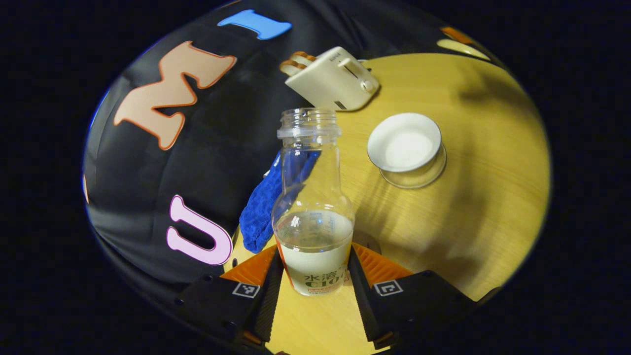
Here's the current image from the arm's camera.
In camera coordinates, point x=361, y=90 has a depth of 0.27 m.
The estimated distance from the white teacup at pixel x=405, y=147 to the coaster at pixel x=368, y=242 is 0.13 m.
Comparing the coaster at pixel x=368, y=242 with point x=201, y=212, the object at greater depth is point x=201, y=212.
A string stretched from point x=255, y=152 to point x=360, y=234 would measure 0.40 m.
Point x=201, y=212 and point x=361, y=90 sit about 0.60 m from each other.
